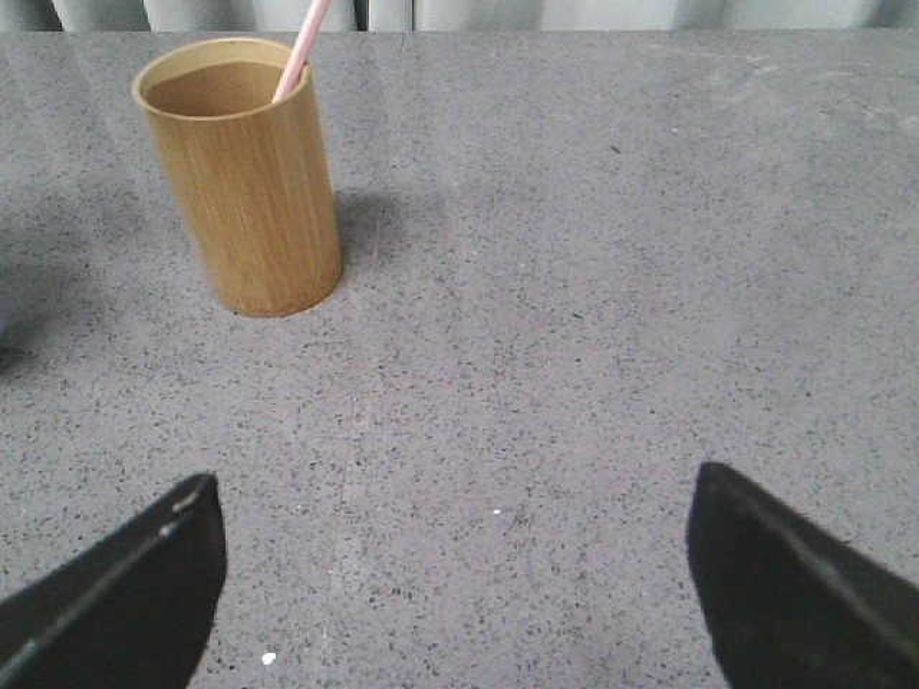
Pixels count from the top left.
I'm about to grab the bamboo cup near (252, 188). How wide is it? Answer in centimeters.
Around 7.7 centimeters
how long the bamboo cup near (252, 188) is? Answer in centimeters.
Around 14.5 centimeters
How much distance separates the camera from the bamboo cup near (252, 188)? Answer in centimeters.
Around 34.0 centimeters
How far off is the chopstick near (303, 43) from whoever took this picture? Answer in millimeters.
Around 336 millimeters
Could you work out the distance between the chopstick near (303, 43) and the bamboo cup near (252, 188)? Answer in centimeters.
Around 7.2 centimeters
